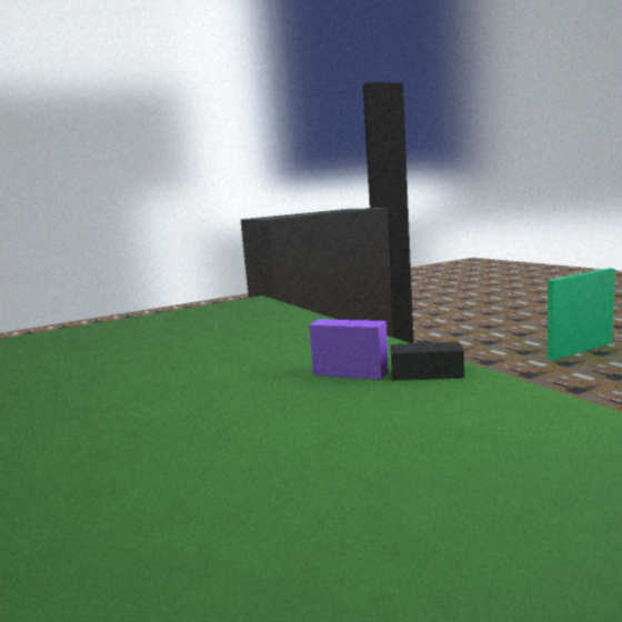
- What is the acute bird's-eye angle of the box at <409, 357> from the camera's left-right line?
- Approximately 7 degrees.
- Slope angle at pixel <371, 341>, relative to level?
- Approximately 90 degrees.
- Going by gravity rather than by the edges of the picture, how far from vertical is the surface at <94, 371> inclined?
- Approximately 90 degrees.
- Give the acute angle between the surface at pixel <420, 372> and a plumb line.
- Approximately 0 degrees.
